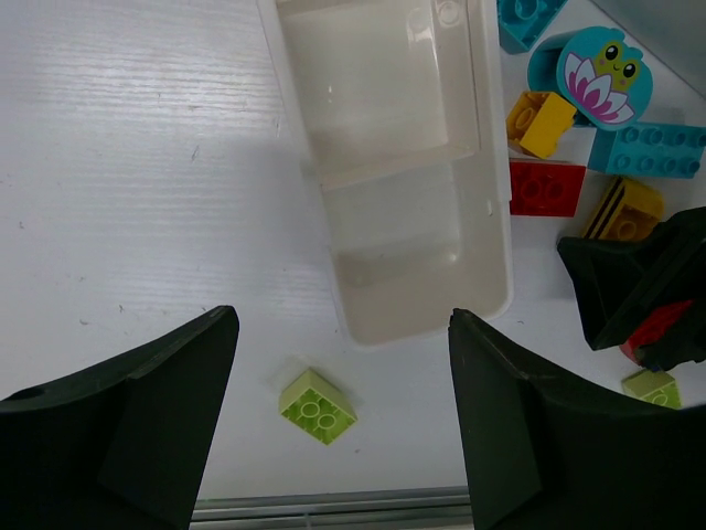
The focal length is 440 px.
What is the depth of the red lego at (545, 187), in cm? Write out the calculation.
Real size ≈ 3.2 cm
Edges: (544, 215), (547, 162)
Size in pixels = √((547 − 544)² + (215 − 162)²) = 53 px
Depth = focal length × real size / size in pixels = 440 × 3.2 / 53 = 26.6 cm
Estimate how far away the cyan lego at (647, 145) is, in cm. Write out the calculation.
Real size ≈ 3.1 cm
Edges: (645, 176), (649, 123)
Size in pixels = √((649 − 645)² + (176 − 123)²) = 53 px
Depth = focal length × real size / size in pixels = 440 × 3.1 / 53 = 25.7 cm
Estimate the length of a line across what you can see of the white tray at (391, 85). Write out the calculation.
Real size ≈ 10.1 cm
Edges: (304, 173), (506, 157)
Size in pixels = √((506 − 304)² + (173 − 157)²) = 203 px
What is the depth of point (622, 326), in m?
0.229
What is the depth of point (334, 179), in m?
0.251
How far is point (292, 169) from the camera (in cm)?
25.6
